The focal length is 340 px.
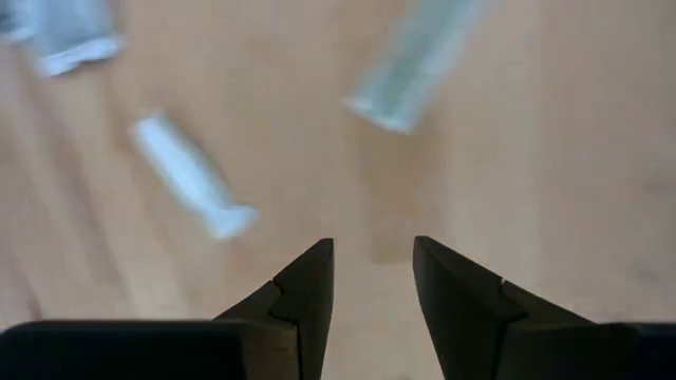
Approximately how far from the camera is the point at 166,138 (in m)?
0.205

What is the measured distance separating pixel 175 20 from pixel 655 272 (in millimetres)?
290

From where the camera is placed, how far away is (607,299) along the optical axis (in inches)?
7.48

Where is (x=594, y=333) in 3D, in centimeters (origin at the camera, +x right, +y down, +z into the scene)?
(3.0, 1.6, 4.0)

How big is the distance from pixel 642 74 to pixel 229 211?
8.84 inches

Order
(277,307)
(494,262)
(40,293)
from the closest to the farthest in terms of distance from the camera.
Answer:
(277,307)
(494,262)
(40,293)

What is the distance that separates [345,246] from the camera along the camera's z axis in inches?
8.21

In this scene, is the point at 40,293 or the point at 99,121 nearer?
the point at 99,121

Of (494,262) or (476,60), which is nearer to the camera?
(476,60)

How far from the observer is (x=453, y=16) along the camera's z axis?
6.25 inches

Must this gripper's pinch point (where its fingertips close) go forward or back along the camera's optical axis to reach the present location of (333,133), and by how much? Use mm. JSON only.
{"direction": "forward", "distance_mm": 78}

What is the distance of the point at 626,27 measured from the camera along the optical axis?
14.9 centimetres

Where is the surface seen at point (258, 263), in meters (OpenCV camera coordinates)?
(-0.053, 0.047, 0.224)

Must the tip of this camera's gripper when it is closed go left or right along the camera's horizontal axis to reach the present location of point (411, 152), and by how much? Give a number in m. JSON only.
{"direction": "right", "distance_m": 0.028}

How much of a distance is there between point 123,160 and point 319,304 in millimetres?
201

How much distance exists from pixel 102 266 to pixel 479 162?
10.54 inches

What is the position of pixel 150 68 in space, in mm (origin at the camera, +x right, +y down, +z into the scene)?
(-108, -71, 194)

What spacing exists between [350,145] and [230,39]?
0.084 m

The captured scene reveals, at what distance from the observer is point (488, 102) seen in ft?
0.553

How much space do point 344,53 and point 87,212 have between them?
0.208 meters

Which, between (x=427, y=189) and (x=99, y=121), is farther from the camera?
(x=99, y=121)

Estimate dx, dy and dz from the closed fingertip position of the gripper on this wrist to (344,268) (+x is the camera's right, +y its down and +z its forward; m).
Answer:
(-0.007, 0.029, 0.105)

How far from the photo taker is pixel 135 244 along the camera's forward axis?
238mm

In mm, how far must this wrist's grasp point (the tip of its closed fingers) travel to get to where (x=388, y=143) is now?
88

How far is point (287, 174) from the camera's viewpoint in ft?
0.655

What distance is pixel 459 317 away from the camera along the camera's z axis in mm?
73

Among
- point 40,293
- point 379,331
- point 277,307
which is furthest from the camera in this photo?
point 40,293
